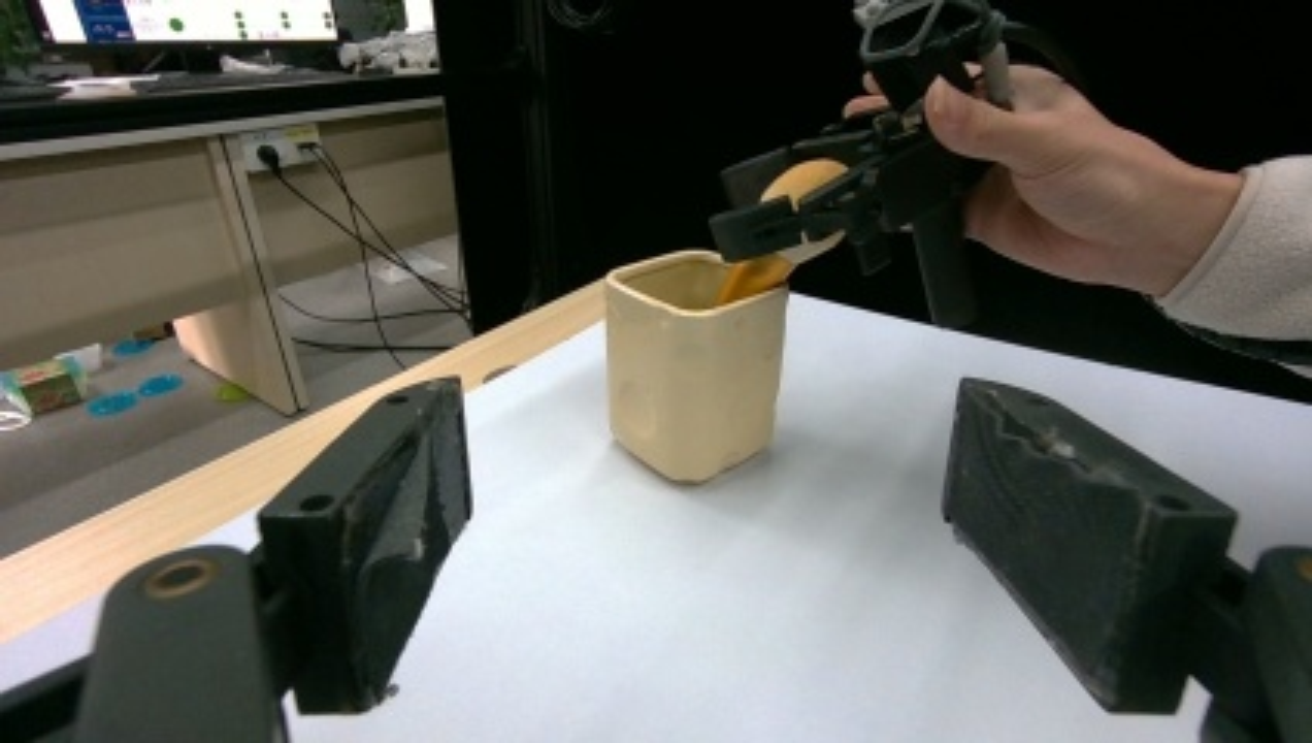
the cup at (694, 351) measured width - 9.7 cm
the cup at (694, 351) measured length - 13.6 cm
